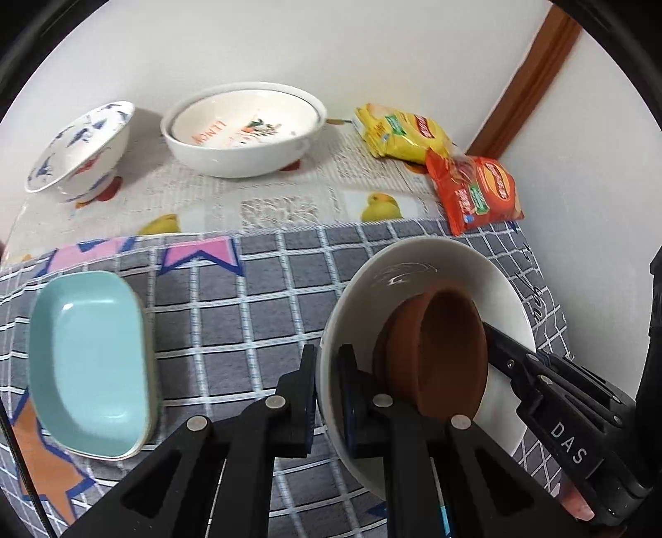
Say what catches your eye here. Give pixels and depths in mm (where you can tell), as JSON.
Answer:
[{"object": "red chip bag", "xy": [475, 194], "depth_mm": 276}, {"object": "light blue rectangular dish", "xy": [89, 368]}, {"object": "yellow snack bag", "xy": [403, 134], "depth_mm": 303}, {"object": "blue-patterned bowl", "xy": [79, 144]}, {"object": "large white bowl", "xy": [244, 129], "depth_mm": 291}]

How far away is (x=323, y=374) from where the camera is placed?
8.0cm

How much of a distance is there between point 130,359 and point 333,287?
0.602ft

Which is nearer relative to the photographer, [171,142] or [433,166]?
[171,142]

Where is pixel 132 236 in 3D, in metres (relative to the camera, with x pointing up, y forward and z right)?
(0.052, 0.196, -0.193)

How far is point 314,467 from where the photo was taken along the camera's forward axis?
159 mm

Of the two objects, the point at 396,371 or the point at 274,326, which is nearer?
the point at 396,371

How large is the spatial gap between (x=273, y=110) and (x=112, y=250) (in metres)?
0.277

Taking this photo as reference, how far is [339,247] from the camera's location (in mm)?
247

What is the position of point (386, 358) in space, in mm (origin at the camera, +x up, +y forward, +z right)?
(-27, 94, 23)

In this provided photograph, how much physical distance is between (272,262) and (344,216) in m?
0.096

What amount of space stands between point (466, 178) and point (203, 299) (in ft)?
1.084

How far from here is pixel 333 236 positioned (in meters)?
0.250

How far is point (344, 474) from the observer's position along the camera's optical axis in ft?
0.524

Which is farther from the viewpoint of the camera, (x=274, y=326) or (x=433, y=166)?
(x=433, y=166)

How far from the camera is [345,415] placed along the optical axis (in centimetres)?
7.3

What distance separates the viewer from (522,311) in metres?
0.110

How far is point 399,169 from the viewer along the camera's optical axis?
337 mm
